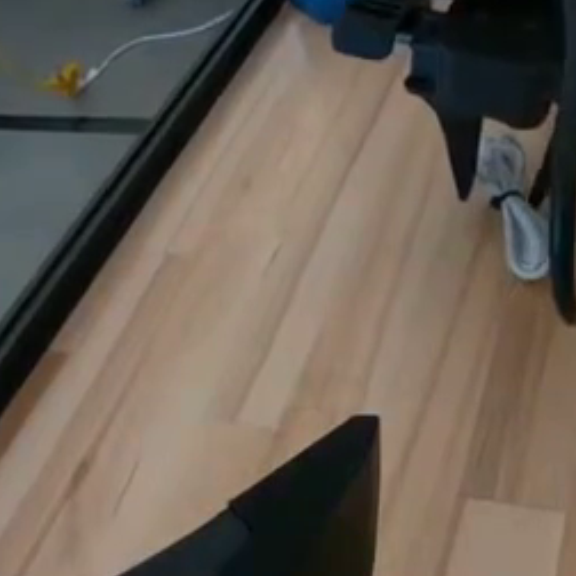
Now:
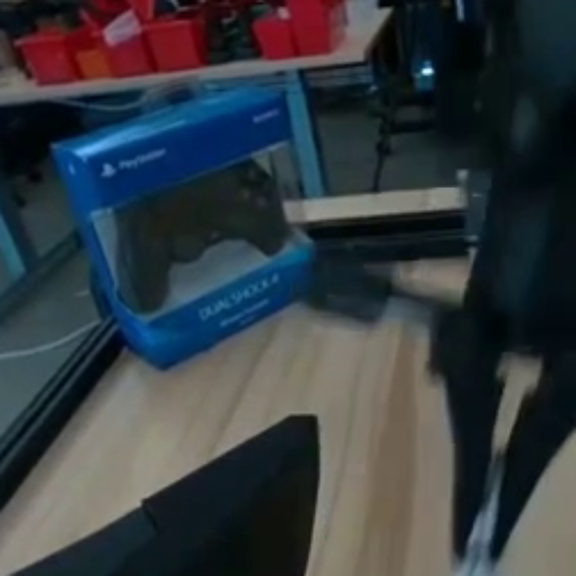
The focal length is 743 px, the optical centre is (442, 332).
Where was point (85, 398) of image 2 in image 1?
[250, 49]
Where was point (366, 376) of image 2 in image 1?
hidden
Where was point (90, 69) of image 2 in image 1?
out of view
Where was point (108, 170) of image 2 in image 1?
out of view
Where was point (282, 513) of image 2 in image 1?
on the gripper
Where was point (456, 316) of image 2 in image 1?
moved
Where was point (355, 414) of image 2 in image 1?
hidden
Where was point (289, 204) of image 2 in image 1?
out of view
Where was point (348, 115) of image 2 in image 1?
out of view
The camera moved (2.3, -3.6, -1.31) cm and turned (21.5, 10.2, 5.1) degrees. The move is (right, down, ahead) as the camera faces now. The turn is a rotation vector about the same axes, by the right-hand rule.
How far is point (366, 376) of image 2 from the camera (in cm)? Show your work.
In image 1: hidden, so can't triangulate
Depth by eye ≈ 57.2 cm
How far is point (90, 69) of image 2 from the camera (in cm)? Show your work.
In image 1: out of view, so can't triangulate
Depth by eye ≈ 218.5 cm
